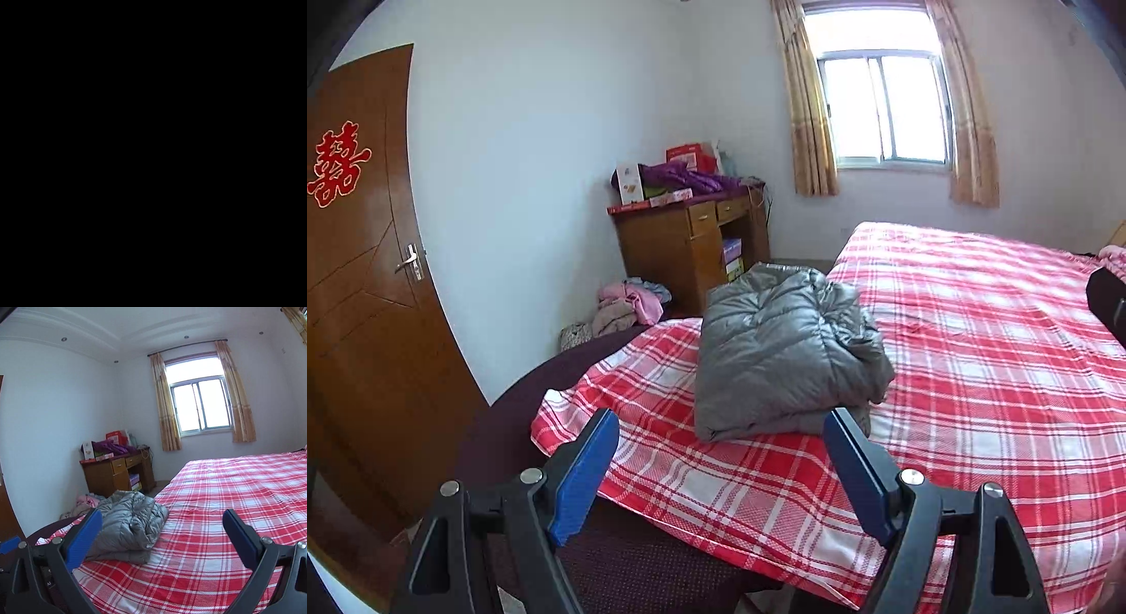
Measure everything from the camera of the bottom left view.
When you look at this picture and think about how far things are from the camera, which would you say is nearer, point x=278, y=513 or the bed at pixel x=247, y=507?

point x=278, y=513

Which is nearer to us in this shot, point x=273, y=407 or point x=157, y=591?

point x=157, y=591

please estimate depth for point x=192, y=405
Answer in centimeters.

234.3

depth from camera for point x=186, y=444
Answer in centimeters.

242.8

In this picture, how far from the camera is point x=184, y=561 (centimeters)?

28.4

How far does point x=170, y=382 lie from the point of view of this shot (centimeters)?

239.3

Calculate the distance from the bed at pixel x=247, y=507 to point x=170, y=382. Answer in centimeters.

253.5

